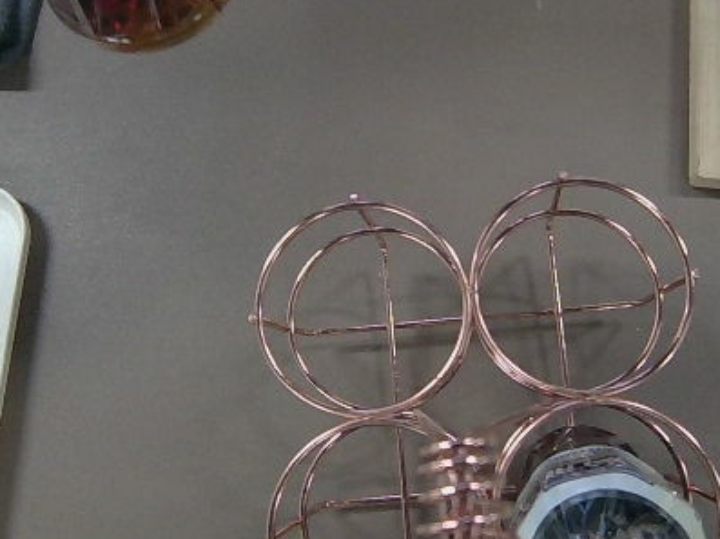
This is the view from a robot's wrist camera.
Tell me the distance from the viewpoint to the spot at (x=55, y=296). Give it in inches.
19.4 in
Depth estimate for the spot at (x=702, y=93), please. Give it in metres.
0.464 m
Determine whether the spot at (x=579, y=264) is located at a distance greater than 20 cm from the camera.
yes
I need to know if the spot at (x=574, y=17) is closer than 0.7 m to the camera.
yes
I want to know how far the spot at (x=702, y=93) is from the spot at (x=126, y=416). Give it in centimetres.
36.7 cm
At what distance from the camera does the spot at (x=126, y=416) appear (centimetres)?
47.1 cm
